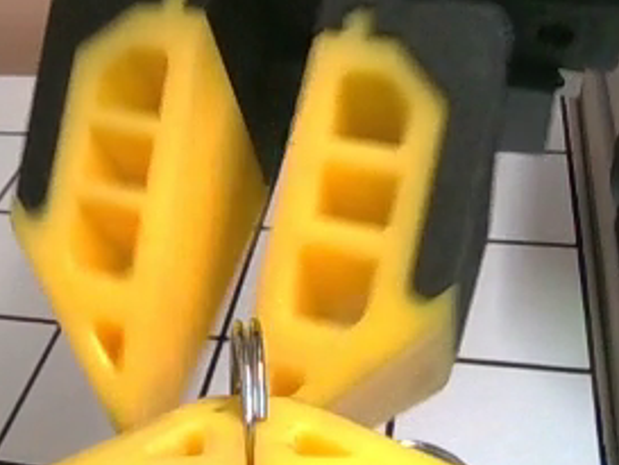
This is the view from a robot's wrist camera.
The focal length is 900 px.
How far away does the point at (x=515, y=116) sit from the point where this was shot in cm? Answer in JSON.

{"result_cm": 16.6}

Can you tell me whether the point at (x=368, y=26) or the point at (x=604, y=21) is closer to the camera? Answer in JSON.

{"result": "point at (x=368, y=26)"}

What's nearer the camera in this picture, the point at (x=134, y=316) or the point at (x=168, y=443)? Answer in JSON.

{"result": "point at (x=168, y=443)"}

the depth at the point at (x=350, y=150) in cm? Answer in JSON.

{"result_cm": 12.2}

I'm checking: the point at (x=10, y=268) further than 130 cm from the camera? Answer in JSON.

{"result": false}

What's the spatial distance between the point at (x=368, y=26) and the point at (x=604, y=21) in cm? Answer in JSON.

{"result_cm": 4.6}

